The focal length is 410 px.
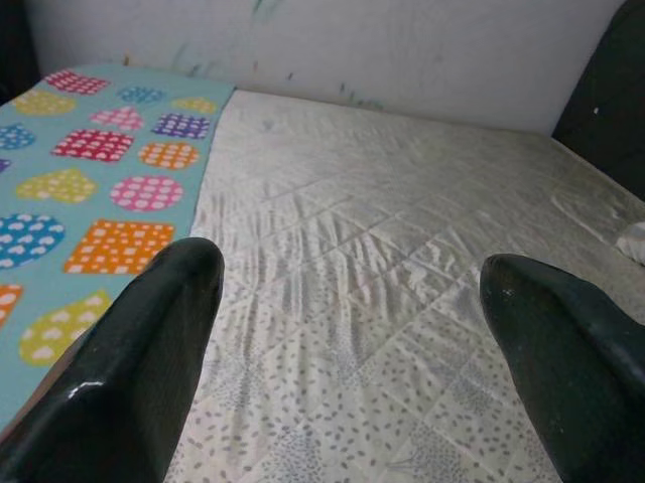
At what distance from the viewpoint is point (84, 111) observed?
3.340 ft

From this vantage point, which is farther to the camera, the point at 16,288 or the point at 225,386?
the point at 16,288

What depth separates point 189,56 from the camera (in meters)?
1.353

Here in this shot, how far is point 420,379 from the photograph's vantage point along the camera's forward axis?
0.537 metres

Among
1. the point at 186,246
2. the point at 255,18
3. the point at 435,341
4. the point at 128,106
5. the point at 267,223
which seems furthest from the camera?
the point at 255,18

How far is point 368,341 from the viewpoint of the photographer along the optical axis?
1.892 ft

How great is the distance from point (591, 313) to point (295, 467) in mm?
429

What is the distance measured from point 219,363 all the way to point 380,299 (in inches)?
10.74

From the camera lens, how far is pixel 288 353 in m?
0.538

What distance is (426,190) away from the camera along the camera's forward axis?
1.004m

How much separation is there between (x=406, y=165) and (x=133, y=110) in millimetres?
745

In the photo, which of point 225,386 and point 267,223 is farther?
point 267,223

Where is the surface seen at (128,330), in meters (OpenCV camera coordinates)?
(-0.031, 0.014, 0.064)

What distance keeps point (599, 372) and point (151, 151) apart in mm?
986

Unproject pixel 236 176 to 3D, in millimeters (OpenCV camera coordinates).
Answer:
(-193, -139, 902)

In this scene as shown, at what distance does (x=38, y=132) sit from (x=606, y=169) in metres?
1.627

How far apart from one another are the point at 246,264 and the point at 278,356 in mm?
191

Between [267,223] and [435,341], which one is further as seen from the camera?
[267,223]

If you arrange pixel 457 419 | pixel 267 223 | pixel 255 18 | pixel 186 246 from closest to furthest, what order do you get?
pixel 186 246, pixel 457 419, pixel 267 223, pixel 255 18

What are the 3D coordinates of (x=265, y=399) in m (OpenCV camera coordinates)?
(-0.068, 0.191, 0.479)

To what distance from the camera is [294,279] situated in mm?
658

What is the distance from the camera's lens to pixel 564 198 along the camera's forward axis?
1138mm

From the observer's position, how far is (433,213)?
36.05 inches
